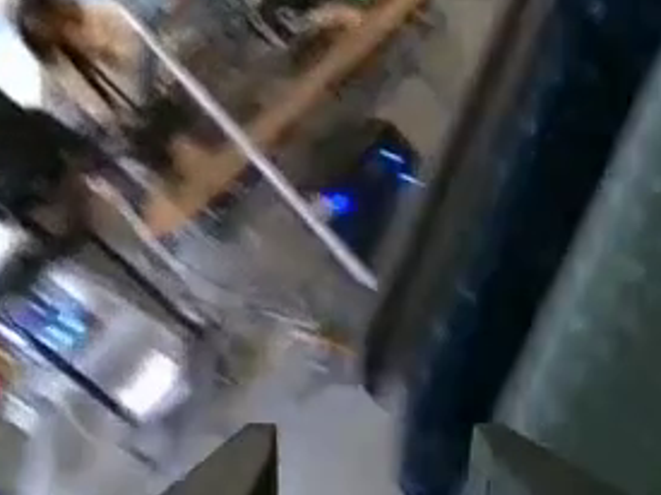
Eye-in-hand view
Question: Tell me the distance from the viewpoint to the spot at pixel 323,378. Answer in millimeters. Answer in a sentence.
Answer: Along the camera's viewing axis, the spot at pixel 323,378 is 2704mm out.

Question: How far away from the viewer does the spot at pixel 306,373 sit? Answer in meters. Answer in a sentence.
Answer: From the viewpoint of this photo, the spot at pixel 306,373 is 2.808m away.

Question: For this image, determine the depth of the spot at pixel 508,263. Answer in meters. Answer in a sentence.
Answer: Along the camera's viewing axis, the spot at pixel 508,263 is 0.230m out.

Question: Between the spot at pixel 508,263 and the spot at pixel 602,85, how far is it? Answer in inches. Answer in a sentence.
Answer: Measured point to point, the spot at pixel 602,85 and the spot at pixel 508,263 are 2.1in apart.

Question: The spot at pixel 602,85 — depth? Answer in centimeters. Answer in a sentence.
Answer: From the viewpoint of this photo, the spot at pixel 602,85 is 21.5cm away.

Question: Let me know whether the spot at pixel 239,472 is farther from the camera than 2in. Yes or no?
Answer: yes

